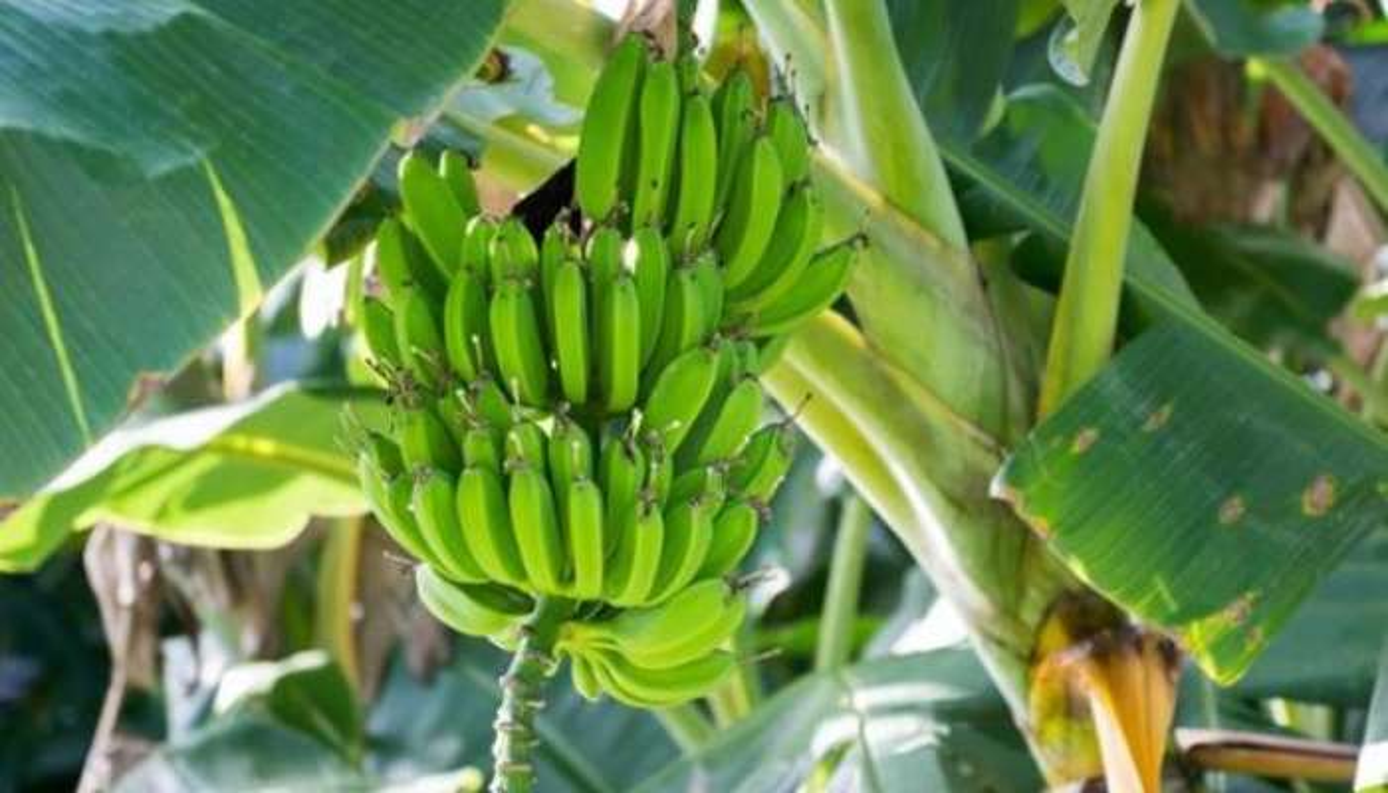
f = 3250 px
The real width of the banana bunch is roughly 1.2 feet.
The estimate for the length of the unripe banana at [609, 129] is 0.5 feet.
